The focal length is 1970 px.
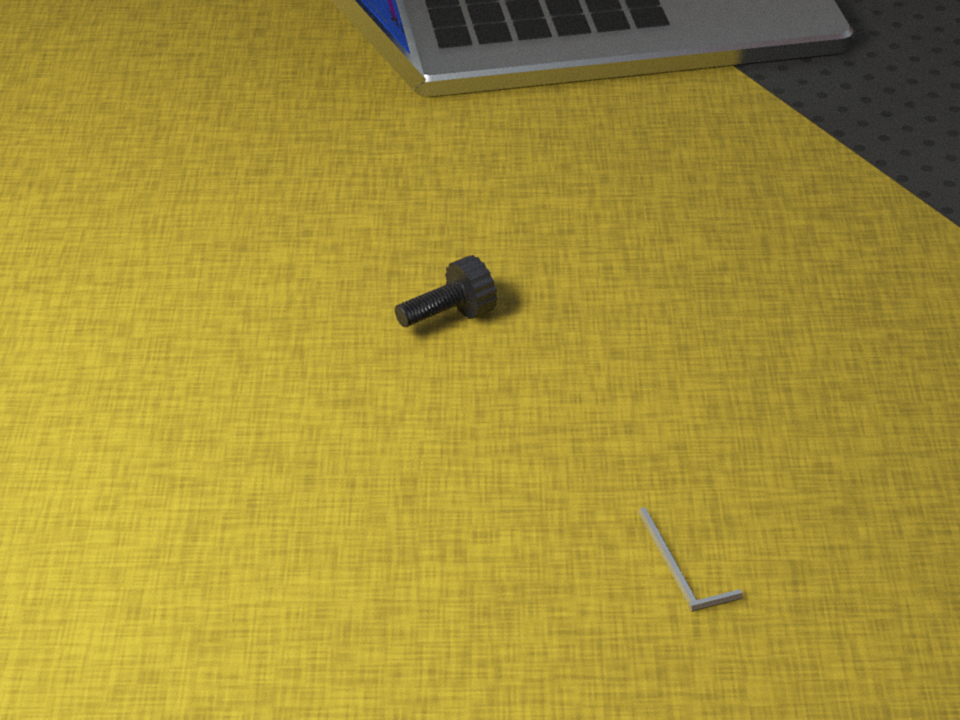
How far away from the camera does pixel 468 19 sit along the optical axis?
3.088 ft

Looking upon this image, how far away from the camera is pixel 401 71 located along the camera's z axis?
89.8 centimetres

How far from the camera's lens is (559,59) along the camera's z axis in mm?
913

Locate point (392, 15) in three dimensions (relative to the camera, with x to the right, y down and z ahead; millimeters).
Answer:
(-41, -160, 915)

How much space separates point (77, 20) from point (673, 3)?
29.3 centimetres

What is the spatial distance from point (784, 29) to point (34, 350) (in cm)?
38.6

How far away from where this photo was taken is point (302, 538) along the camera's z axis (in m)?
0.696

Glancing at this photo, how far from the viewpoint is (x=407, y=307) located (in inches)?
30.31

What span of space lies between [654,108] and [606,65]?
32 millimetres

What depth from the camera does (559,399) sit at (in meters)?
0.751

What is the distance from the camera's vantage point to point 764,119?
0.896 meters

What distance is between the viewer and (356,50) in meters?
0.946

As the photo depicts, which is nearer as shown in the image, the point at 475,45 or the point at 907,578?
the point at 907,578

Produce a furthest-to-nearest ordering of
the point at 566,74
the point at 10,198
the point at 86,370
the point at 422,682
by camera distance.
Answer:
1. the point at 566,74
2. the point at 10,198
3. the point at 86,370
4. the point at 422,682

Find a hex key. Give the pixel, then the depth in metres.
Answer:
(679, 574), 0.676 metres

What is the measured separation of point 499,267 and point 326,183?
97 millimetres

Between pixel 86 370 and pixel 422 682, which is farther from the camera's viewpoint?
pixel 86 370

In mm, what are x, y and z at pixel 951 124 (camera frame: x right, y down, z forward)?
(213, -106, 888)
